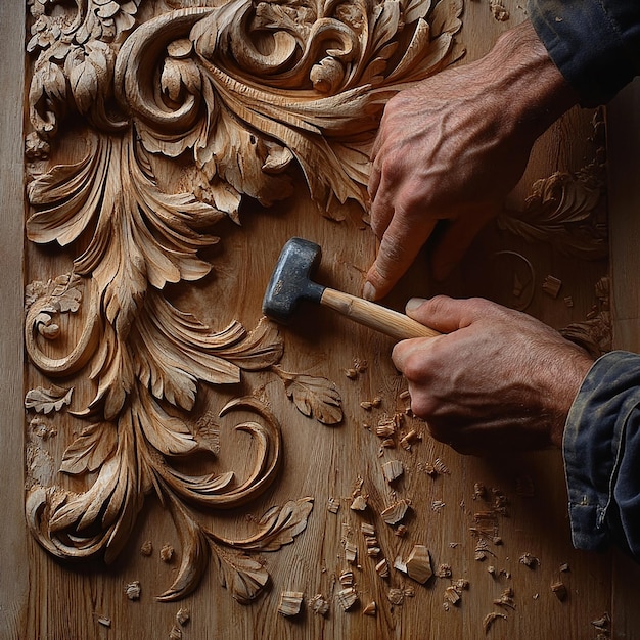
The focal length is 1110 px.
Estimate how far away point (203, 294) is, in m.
0.797
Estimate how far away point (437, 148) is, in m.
0.735
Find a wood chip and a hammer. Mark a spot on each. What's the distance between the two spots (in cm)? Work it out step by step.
Wood chip: pixel (419, 564), depth ≈ 77.1 cm
Hammer: pixel (346, 304), depth ≈ 75.6 cm
Gap in the image plane ≈ 18.9 cm
Depth gap = 77.1 - 75.6 = 1.5 cm
Total distance = √(gap in the image plane² + depth gap²) = √(18.9² + 1.5²) = 19.0 cm
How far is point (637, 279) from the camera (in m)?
0.786
